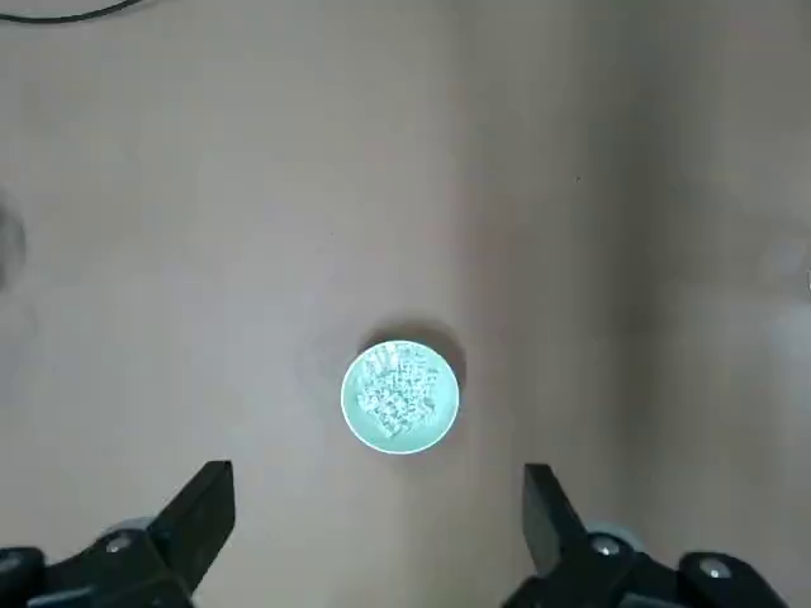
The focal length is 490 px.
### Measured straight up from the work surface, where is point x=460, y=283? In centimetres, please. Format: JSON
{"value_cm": 0.0}

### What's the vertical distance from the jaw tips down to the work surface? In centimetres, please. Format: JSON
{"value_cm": 45.2}

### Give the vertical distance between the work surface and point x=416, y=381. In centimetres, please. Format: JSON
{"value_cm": 1.8}

